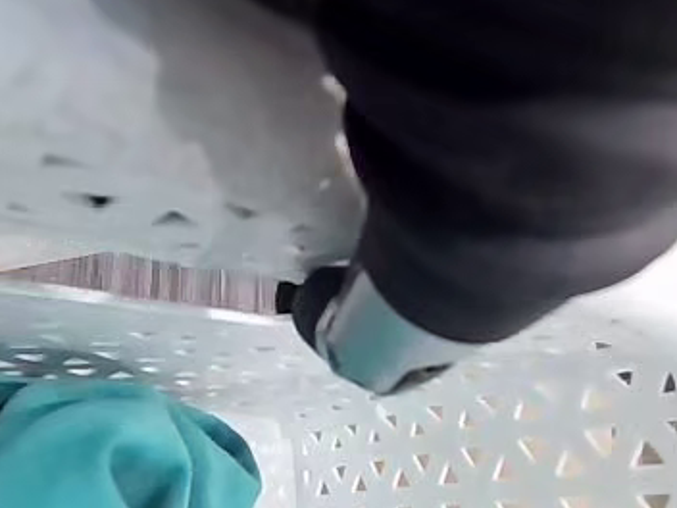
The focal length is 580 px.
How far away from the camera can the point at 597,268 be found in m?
0.07

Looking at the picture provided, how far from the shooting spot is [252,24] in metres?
0.07

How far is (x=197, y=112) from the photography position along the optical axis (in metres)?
0.07

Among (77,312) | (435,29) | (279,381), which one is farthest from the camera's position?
(279,381)

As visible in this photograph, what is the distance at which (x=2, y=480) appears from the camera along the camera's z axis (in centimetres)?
11.8

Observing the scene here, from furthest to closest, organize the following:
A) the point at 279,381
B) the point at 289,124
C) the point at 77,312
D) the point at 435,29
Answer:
the point at 279,381, the point at 77,312, the point at 289,124, the point at 435,29

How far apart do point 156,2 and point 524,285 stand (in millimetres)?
50

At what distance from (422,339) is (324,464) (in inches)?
6.73

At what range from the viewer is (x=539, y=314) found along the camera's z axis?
0.246ft

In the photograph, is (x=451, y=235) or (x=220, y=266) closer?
(x=451, y=235)

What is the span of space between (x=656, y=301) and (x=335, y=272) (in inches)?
3.51

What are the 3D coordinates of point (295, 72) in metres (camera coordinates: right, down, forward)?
(-0.005, -0.022, 0.071)

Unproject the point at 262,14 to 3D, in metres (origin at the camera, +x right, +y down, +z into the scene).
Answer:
(-0.009, -0.027, 0.066)

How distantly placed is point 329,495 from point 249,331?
11.0 centimetres

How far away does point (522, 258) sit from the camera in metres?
0.07

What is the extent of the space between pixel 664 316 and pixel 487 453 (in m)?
0.07

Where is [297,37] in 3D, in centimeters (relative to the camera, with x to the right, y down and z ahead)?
(-0.5, -2.5, 6.9)

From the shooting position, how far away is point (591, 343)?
0.550 feet

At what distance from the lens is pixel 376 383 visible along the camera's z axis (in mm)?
99

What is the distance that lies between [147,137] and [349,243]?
36mm

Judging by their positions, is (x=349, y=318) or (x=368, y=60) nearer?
(x=368, y=60)

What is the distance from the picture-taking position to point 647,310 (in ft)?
0.48

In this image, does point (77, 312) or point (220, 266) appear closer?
point (220, 266)
